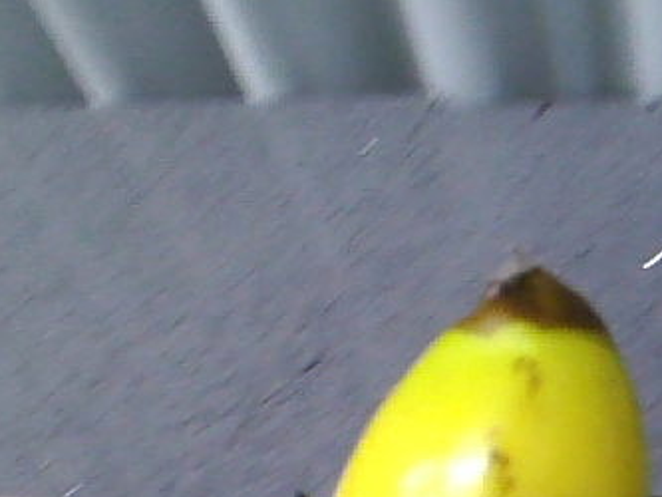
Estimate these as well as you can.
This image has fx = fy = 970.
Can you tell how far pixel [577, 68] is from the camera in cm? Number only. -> 55.7
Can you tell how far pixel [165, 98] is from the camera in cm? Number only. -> 73.8
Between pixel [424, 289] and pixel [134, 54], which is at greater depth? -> pixel [134, 54]
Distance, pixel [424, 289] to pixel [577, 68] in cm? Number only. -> 17.4
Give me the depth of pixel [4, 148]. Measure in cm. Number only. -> 77.2
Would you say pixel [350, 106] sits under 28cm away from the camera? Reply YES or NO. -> NO
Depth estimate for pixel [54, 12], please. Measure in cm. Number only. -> 71.4
